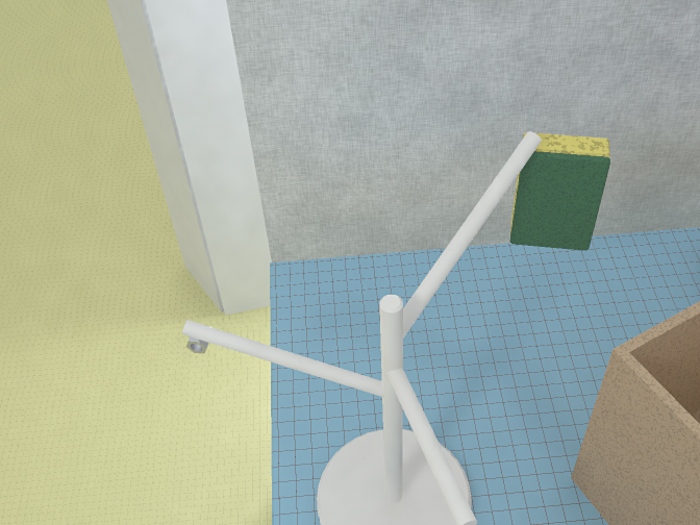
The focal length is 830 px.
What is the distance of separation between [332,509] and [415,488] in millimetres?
83

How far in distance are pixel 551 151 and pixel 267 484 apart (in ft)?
3.741

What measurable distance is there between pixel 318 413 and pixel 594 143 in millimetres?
414

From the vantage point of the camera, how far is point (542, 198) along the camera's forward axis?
685mm

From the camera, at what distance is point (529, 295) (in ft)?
3.229

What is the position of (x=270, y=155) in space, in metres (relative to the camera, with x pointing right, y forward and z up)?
(-0.100, 1.048, 0.134)

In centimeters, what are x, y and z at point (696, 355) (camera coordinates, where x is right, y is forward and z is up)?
(31.5, 74.9, -8.5)

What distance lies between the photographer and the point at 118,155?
2290 millimetres

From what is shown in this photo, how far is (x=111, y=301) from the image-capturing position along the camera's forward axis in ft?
6.382

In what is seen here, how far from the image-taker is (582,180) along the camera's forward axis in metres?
0.663

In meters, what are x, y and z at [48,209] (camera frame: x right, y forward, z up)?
(-0.777, 2.160, 0.136)

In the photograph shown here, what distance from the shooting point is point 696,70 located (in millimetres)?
993

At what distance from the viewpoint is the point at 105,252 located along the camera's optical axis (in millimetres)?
2050

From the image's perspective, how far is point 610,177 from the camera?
3.666ft

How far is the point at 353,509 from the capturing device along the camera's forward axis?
0.801 m
